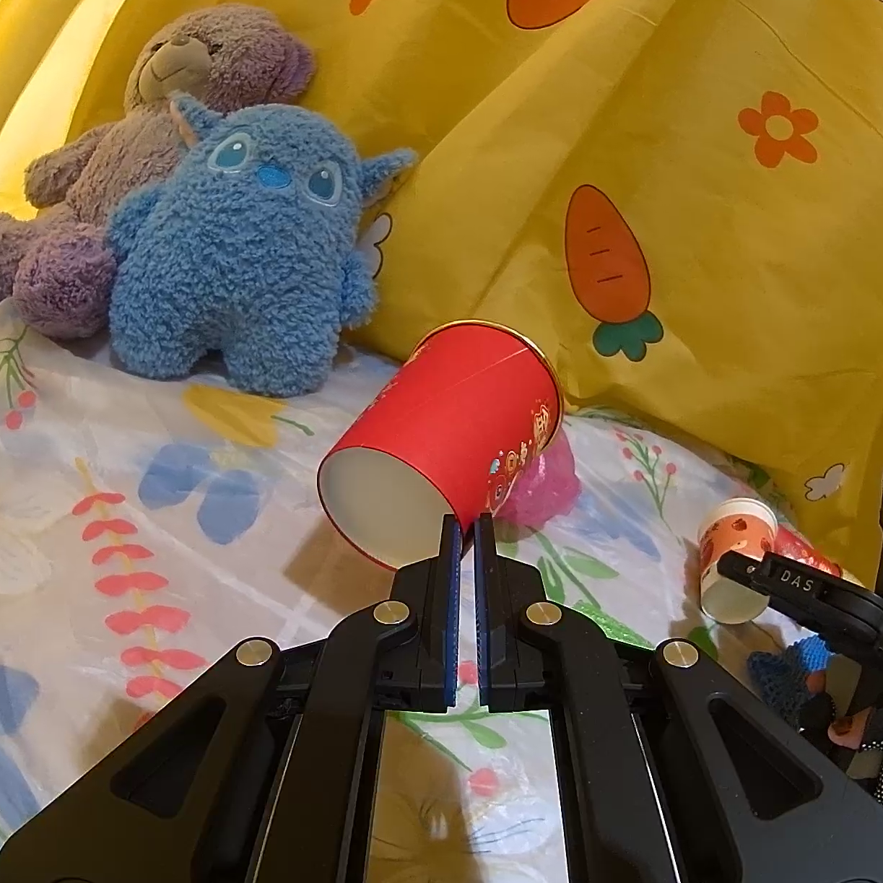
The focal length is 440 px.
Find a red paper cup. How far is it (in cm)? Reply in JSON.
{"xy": [452, 437], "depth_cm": 12.8}
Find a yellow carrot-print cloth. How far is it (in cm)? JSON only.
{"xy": [726, 177], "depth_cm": 30.0}
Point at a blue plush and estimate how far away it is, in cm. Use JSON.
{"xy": [235, 250], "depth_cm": 22.0}
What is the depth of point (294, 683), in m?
0.064
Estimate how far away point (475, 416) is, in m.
0.136
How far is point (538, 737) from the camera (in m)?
0.154
